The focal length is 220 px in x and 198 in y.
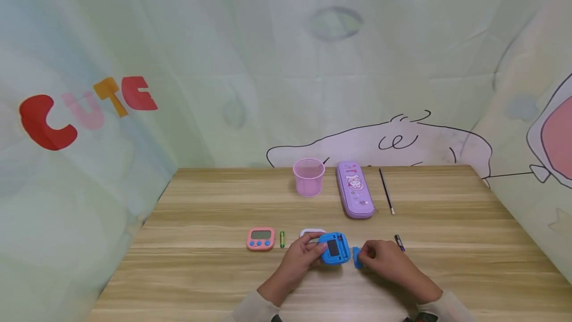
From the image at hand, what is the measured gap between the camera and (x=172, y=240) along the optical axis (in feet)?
1.813

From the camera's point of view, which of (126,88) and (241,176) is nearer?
(126,88)

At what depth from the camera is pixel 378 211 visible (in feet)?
2.000

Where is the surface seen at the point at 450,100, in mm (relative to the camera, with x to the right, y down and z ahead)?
(407, -175, 570)

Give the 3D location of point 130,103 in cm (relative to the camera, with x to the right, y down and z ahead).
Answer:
(-41.2, -16.2, 54.9)

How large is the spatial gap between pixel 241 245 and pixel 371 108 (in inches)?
20.31

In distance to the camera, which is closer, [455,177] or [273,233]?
[273,233]

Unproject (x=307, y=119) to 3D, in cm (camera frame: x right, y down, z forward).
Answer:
(3.5, -12.7, 60.6)

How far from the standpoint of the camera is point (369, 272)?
1.580 ft

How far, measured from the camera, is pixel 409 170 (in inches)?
28.07

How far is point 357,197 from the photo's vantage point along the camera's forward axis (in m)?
0.601

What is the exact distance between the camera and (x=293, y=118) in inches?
23.79

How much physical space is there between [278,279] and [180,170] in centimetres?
52.0

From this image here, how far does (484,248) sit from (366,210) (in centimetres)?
27.6

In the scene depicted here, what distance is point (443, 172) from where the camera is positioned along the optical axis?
703mm

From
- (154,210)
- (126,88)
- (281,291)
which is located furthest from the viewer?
(154,210)

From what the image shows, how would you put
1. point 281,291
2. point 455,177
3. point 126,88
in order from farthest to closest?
point 455,177 → point 126,88 → point 281,291

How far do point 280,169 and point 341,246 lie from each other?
362 millimetres

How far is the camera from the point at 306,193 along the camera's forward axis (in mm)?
652

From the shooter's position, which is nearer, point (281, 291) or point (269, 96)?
point (281, 291)

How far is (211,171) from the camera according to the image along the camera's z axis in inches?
28.85

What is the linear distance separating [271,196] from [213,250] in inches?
8.57

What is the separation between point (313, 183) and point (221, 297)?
14.64 inches
